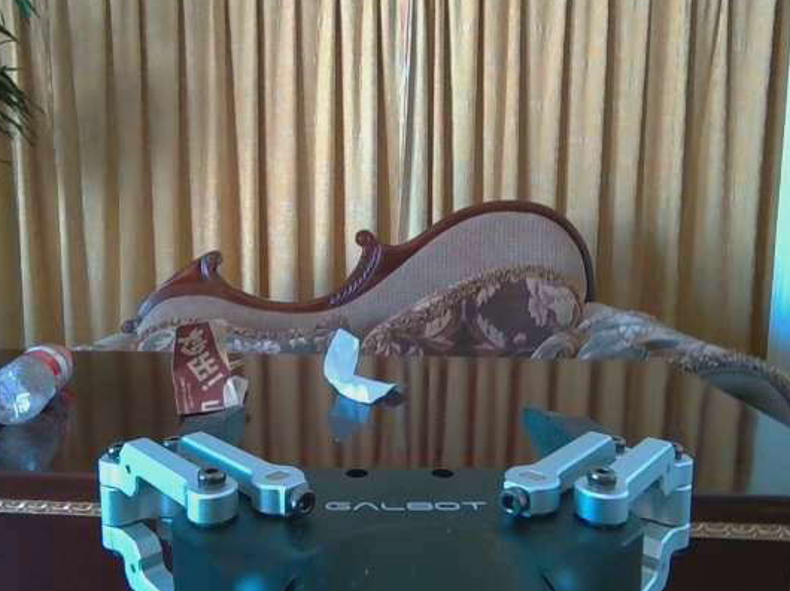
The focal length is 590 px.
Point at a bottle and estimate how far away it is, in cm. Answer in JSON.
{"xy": [21, 387], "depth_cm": 62.8}
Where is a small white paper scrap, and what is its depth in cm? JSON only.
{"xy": [365, 390], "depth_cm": 72.5}
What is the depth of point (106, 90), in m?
2.612
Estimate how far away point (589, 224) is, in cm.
258.8
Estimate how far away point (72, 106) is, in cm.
262.5
